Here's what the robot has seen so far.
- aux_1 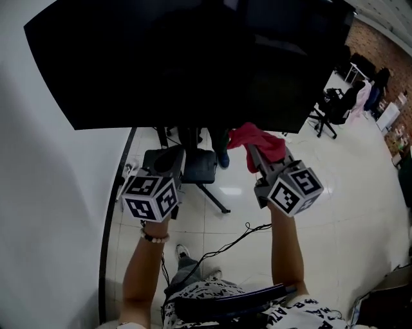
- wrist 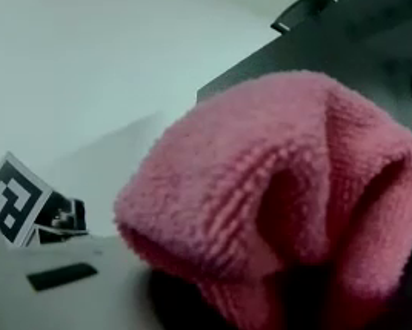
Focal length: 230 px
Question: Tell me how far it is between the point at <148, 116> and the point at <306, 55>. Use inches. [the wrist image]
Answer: Somewhere around 31.5 inches.

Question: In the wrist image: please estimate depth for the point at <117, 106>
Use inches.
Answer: Roughly 40.3 inches from the viewpoint.

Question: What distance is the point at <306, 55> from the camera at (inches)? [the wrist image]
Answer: Around 17.2 inches.

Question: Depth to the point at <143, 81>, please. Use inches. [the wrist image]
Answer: That's 42.1 inches.

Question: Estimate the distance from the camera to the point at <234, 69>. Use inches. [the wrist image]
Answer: Depth: 28.5 inches.

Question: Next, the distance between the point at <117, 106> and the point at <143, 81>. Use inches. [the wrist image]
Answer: Best guess: 6.4 inches.

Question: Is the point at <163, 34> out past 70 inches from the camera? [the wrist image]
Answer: no

